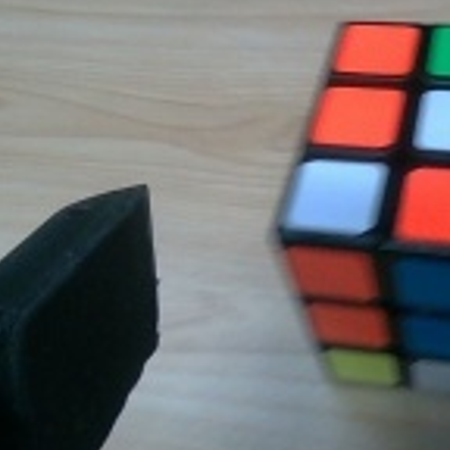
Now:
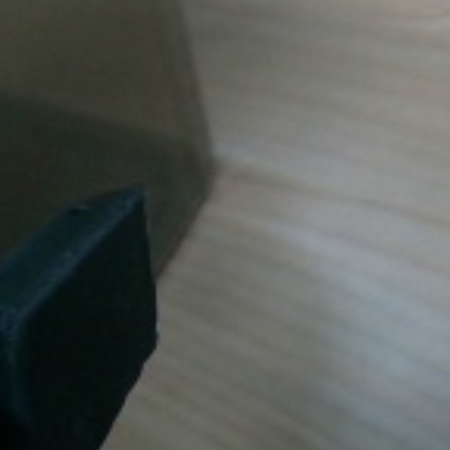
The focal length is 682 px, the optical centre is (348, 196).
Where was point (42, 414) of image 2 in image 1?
on the gripper
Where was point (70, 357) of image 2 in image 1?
on the gripper
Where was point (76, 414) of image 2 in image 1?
on the gripper
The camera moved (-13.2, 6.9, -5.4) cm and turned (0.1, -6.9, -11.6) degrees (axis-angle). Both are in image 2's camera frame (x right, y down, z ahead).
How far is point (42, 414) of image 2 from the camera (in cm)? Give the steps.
In image 1: it moves with the camera, so can't triangulate
Depth ~ 6.4 cm
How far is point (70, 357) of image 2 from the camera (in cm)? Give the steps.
In image 1: it moves with the camera, so can't triangulate
Depth ~ 6.9 cm
